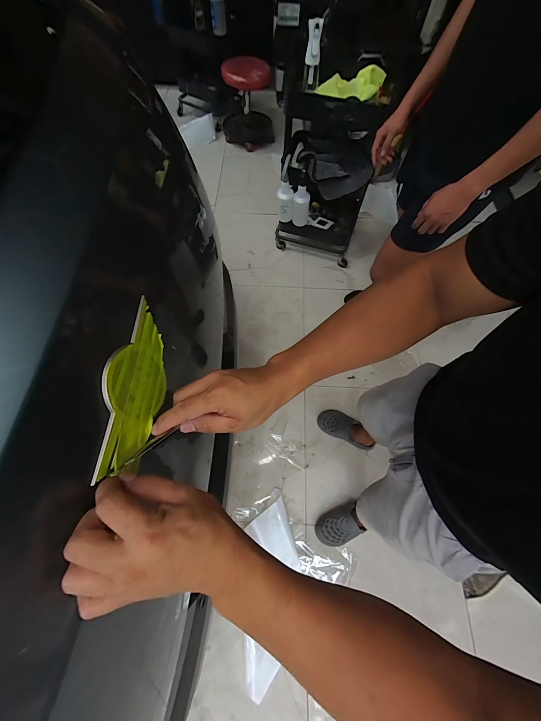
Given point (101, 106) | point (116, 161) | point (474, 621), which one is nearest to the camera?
point (101, 106)

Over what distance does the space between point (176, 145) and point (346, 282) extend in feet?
3.674

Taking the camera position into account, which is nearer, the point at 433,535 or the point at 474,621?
the point at 433,535

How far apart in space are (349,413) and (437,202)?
2.813 ft

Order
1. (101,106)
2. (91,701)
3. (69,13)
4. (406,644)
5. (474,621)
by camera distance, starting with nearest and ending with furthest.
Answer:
(406,644) < (69,13) < (101,106) < (91,701) < (474,621)

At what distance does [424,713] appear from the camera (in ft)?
0.638

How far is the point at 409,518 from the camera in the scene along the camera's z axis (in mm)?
533

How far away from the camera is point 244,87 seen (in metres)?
1.791

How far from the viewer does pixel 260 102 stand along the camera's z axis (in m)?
2.081

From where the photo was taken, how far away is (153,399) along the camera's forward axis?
30.2 centimetres

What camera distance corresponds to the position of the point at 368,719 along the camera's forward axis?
0.195m

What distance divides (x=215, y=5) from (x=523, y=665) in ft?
11.652

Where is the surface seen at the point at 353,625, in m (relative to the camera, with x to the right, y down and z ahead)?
(0.068, 0.219, 0.228)

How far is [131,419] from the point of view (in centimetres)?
26.8

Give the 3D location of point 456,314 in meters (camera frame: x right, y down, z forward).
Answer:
(0.217, -0.053, 0.321)

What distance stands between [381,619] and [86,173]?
93.4cm

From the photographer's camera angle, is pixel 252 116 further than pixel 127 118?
Yes

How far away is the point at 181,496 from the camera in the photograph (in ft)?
0.754

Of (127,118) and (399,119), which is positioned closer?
(127,118)

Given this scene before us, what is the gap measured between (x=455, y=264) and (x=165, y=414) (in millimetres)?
343

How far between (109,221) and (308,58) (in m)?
0.918

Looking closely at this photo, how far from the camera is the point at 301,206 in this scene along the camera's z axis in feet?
4.418

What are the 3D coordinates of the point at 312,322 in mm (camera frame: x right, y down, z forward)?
(223, -201, 1473)
